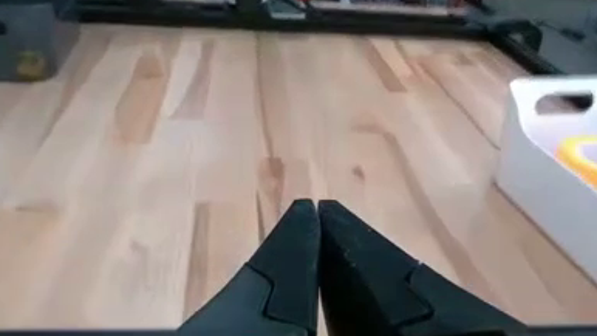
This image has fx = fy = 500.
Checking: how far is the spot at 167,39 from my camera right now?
around 64.5 centimeters
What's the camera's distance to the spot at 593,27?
around 389.5 centimeters
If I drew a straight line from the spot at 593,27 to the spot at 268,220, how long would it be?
around 436.7 centimeters
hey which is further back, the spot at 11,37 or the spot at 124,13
the spot at 124,13
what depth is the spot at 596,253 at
around 32.0 centimeters
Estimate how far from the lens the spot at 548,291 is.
around 31.7 centimeters
